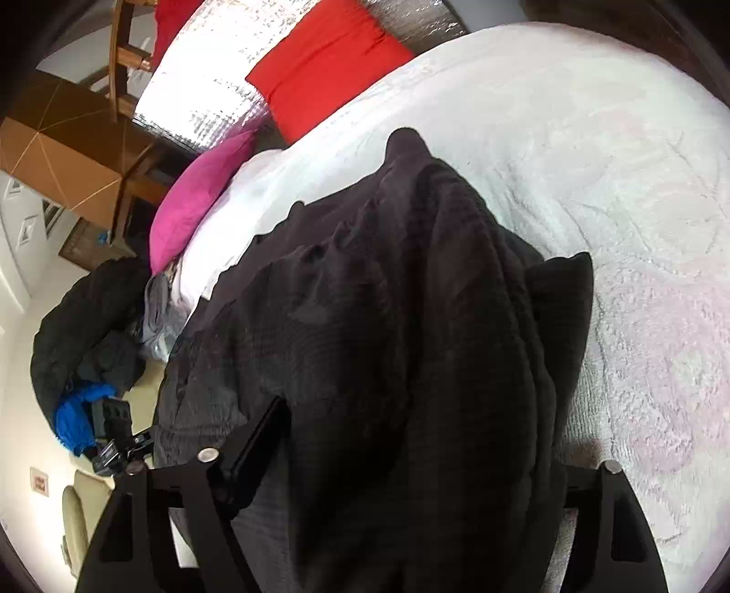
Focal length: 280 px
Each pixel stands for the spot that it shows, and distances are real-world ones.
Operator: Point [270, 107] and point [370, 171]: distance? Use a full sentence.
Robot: The distance from point [270, 107] to point [370, 171] is 62.6 centimetres.
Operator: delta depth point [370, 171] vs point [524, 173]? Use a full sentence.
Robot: Along the depth axis, point [370, 171] lies beyond point [524, 173] by 10.9 centimetres.
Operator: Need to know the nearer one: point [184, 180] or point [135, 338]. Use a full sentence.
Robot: Comparing point [184, 180] with point [135, 338], the nearer to the camera is point [184, 180].
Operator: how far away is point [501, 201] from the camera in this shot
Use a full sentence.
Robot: Point [501, 201] lies at roughly 13.0 centimetres from the camera.
